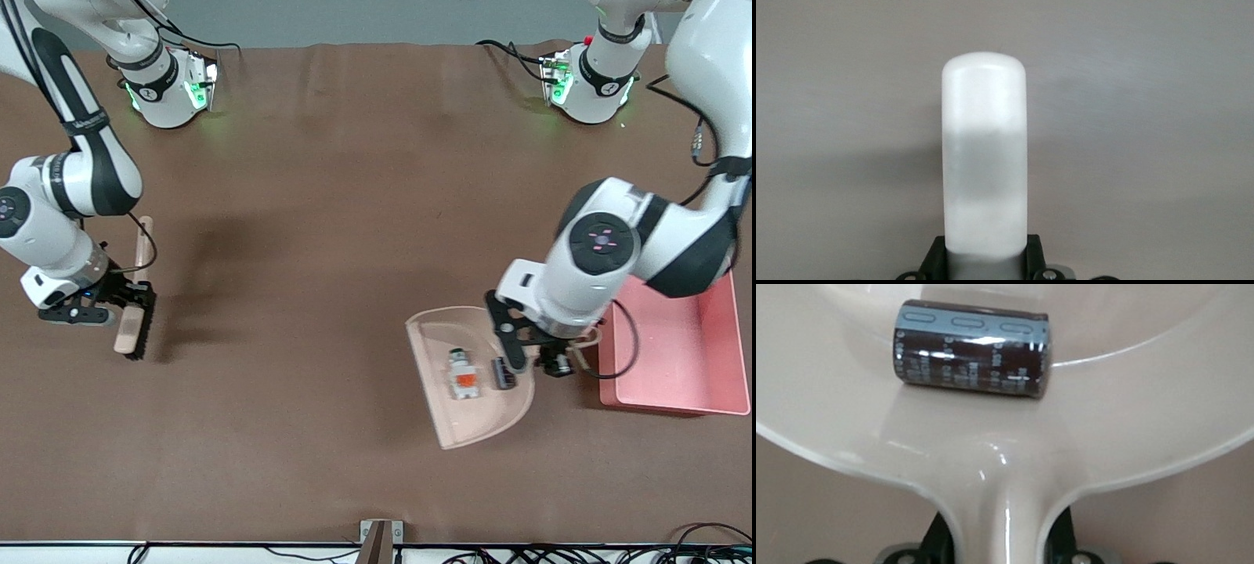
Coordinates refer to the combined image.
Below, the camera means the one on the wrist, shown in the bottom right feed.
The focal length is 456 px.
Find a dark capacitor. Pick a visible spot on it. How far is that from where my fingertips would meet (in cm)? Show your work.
Where the fingertips would meet: pixel (1003, 542), depth ≈ 16.4 cm
Dark capacitor: pixel (973, 347), depth ≈ 16.0 cm
Ahead = object depth - fingertip depth = 16.0 - 16.4 = -0.4 cm
Right of the fingertips ≈ -1.1 cm
Down from the fingertips ≈ -7.0 cm
Total distance = sqrt(ahead^2 + right^2 + down^2) = sqrt((-0.4)^2 + (-1.1)^2 + (-7.0)^2) = 7.1 cm
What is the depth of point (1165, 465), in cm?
14.0
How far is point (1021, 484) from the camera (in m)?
0.143
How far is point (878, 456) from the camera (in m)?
0.144
